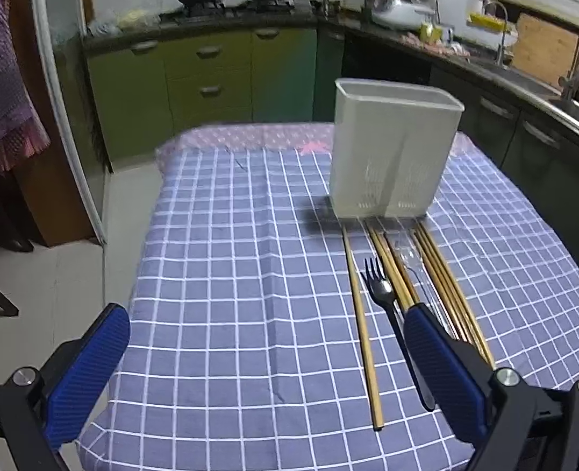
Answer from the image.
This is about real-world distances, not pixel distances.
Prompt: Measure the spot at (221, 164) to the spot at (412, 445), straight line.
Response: ~44.6 centimetres

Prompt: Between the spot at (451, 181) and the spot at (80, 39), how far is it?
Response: ~176.5 centimetres

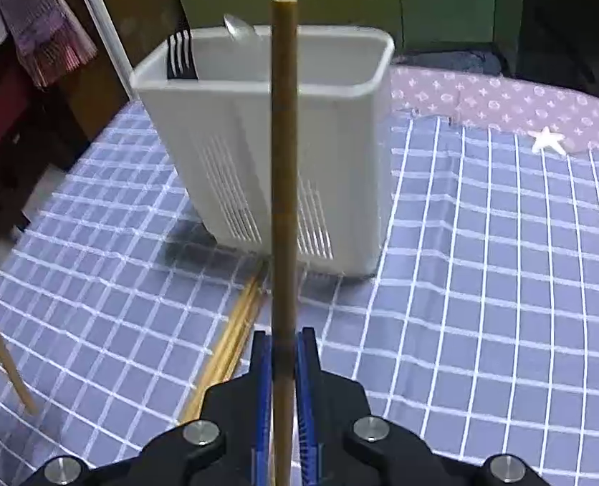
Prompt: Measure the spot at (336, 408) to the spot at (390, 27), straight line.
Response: ~184.7 centimetres

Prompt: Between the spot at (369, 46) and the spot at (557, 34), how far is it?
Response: ~122.4 centimetres

